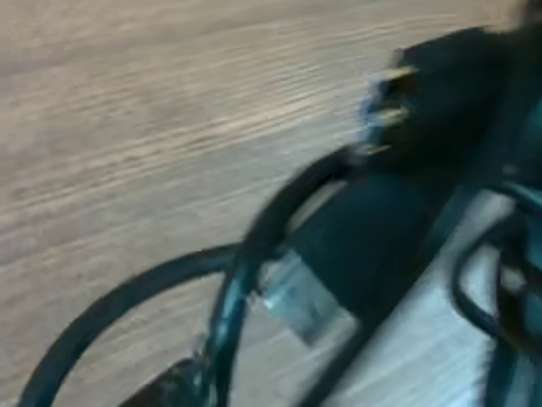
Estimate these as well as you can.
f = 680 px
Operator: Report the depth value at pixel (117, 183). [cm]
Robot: 28.2 cm
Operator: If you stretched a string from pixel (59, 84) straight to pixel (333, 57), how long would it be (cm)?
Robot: 12.4 cm
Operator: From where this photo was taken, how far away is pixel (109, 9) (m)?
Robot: 0.295 m
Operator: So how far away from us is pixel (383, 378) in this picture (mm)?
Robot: 305 mm
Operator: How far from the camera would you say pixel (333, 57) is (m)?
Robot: 0.329 m
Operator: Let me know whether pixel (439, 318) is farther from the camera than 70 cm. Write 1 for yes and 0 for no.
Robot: 0
